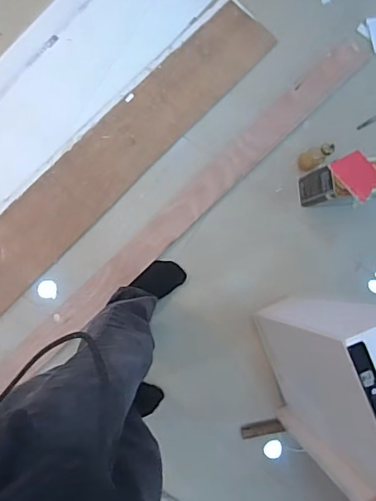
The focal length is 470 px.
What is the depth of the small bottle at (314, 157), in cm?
123.2
